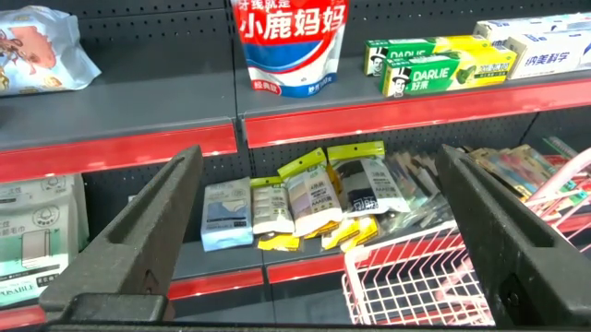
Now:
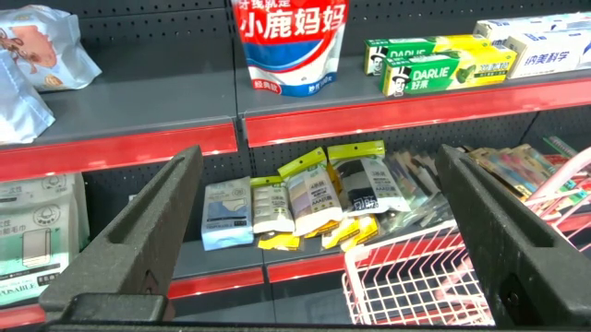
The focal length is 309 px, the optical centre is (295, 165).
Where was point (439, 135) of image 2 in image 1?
[438, 135]
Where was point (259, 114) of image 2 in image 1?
[258, 115]
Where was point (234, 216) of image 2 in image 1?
[233, 216]
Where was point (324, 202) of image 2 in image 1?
[324, 203]
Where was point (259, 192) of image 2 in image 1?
[258, 192]
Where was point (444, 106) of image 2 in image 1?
[444, 107]
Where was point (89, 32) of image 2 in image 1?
[88, 33]
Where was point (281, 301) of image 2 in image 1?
[280, 301]
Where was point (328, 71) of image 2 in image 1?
[327, 72]
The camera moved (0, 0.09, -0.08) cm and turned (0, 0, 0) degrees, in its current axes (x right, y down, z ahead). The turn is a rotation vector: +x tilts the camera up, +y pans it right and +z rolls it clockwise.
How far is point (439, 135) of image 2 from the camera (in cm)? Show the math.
Same point in image 1: (438, 135)
Lens distortion: small
Corrected for the turn = (438, 135) rotated by (0, 0, 0) degrees = (438, 135)
Parallax in x = 438 - 439 = -1 px, too small to triangulate
Depth: about 92.1 cm
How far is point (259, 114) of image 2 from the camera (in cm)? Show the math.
Same point in image 1: (258, 115)
Lens distortion: small
Corrected for the turn = (258, 115) rotated by (0, 0, 0) degrees = (258, 115)
Parallax in x = 258 - 259 = -1 px, too small to triangulate
Depth: about 40.2 cm
